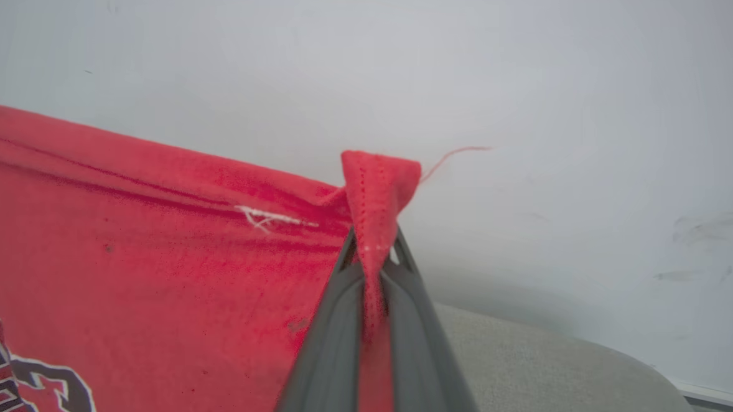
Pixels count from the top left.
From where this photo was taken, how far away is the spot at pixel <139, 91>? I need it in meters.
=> 0.418 m
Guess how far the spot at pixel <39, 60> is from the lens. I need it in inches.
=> 16.6 in
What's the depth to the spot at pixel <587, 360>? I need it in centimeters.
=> 31.2 cm
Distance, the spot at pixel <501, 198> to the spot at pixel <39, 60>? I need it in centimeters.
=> 67.9 cm
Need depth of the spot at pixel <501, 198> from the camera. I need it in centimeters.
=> 39.4 cm
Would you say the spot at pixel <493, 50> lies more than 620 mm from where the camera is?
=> nope
